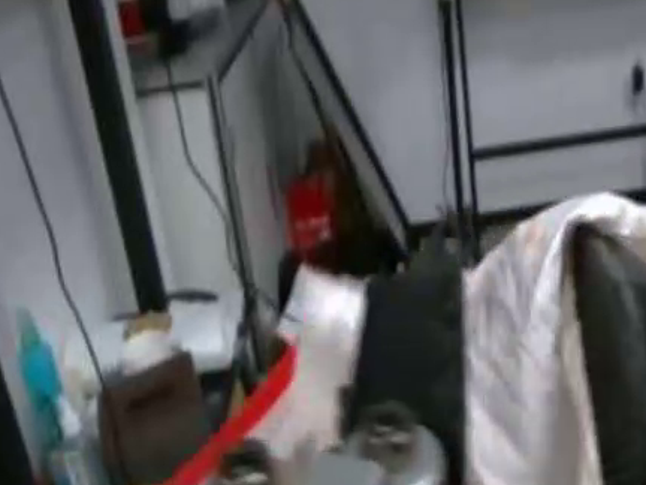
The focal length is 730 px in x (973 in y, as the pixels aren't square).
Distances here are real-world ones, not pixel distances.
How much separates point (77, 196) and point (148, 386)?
1.216 ft

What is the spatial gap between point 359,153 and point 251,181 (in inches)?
35.06

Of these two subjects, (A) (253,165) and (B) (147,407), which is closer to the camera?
(B) (147,407)

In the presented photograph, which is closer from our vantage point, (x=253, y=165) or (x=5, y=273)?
(x=5, y=273)

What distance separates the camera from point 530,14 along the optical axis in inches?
109.23

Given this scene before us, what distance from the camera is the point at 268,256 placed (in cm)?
227.4

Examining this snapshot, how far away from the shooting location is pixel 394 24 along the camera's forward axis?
2.835 meters

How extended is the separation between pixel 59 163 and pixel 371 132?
182.3 centimetres

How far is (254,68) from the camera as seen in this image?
2270mm

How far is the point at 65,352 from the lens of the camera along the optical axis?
3.840ft

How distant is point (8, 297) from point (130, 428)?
0.699 ft

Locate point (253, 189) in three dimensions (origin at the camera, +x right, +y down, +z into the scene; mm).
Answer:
(-183, -112, 2120)

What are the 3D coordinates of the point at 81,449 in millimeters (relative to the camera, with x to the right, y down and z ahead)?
(-310, 205, 1023)

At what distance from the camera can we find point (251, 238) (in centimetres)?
207.5

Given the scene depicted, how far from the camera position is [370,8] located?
2.822 m

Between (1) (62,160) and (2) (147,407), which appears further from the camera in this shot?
(1) (62,160)

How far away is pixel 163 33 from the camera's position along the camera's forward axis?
1.998m

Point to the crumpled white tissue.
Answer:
(534, 395)
